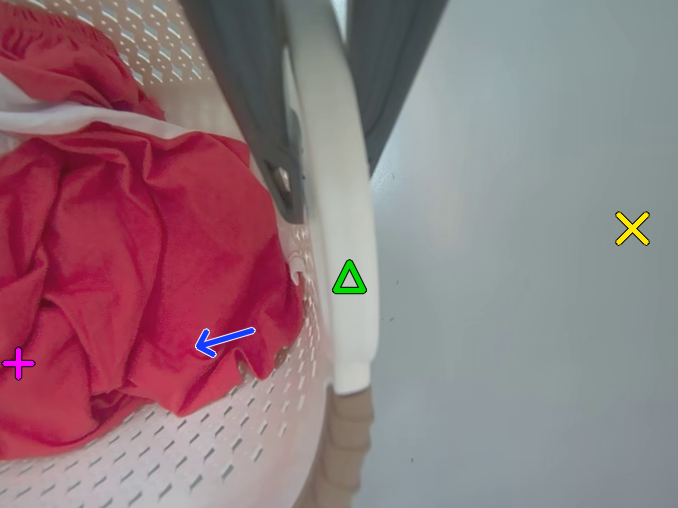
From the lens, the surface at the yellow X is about 23 cm away.
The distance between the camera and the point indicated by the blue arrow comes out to 18 cm.
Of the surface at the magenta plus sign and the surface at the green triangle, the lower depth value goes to the surface at the green triangle.
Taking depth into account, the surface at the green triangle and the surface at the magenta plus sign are 17 cm apart.
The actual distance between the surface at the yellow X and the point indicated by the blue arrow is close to 27 cm.
